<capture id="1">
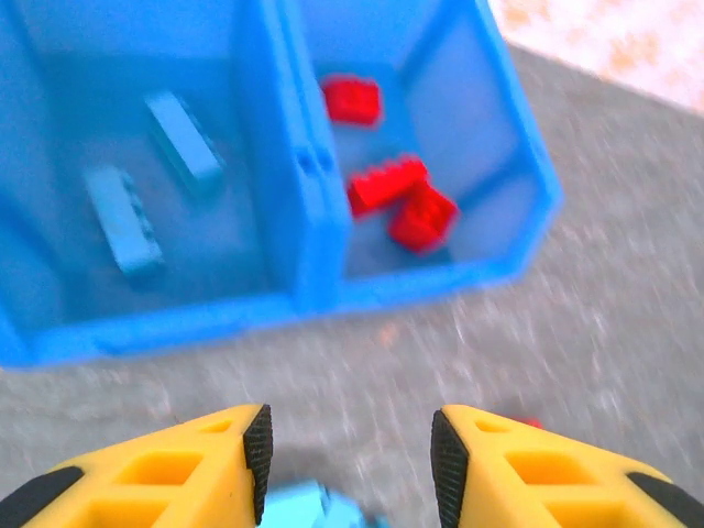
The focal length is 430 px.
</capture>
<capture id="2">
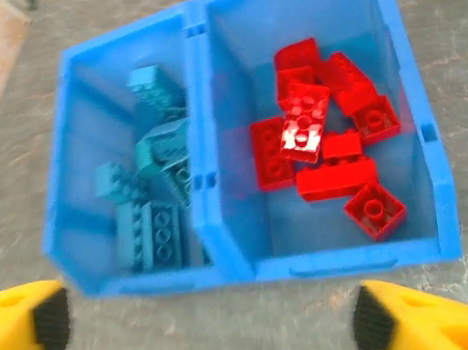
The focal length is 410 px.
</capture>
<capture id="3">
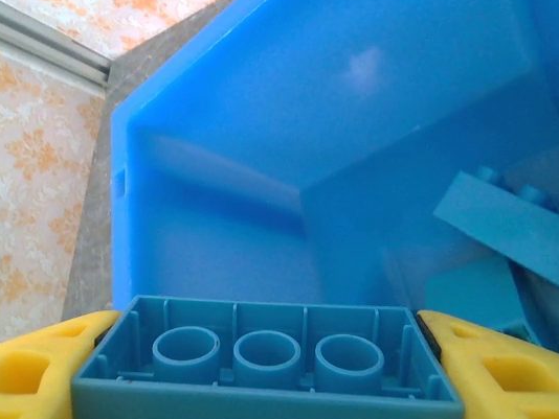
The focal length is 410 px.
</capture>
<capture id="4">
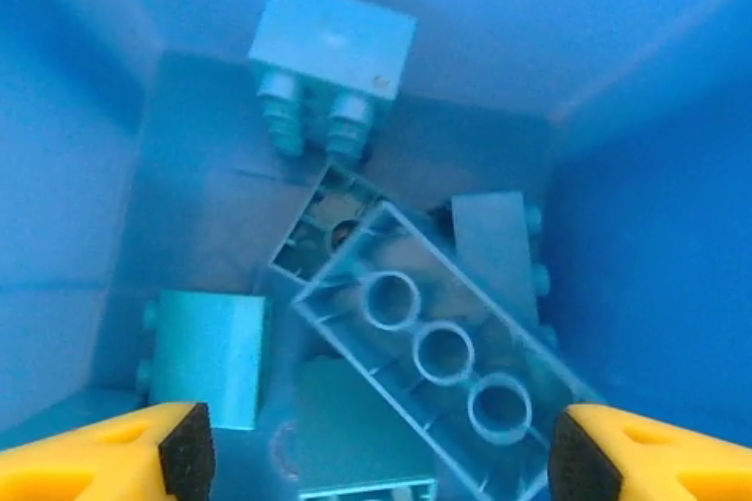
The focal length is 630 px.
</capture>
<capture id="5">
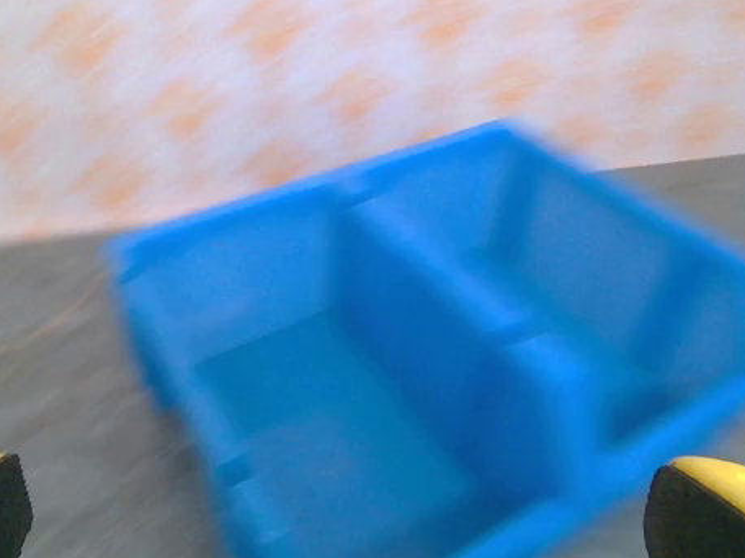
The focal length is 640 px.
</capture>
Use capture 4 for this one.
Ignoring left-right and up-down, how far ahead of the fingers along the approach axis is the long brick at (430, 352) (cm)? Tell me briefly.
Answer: The long brick at (430, 352): 4.6 centimeters.
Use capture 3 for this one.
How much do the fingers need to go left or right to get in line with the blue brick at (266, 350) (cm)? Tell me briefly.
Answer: 0.1 centimeters to the left or so.
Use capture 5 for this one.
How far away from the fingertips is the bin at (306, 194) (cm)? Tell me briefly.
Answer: 31.9 centimeters in a straight line.
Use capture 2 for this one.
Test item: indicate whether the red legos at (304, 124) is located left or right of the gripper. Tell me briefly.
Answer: Going by the photo, right.
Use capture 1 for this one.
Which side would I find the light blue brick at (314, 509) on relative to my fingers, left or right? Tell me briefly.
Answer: From what I can see, left.
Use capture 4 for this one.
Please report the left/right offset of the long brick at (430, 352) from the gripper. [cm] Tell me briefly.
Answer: Close to 1.1 centimeters to the right.
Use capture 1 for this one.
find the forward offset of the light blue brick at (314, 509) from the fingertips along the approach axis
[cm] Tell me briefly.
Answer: It's 8.7 centimeters.
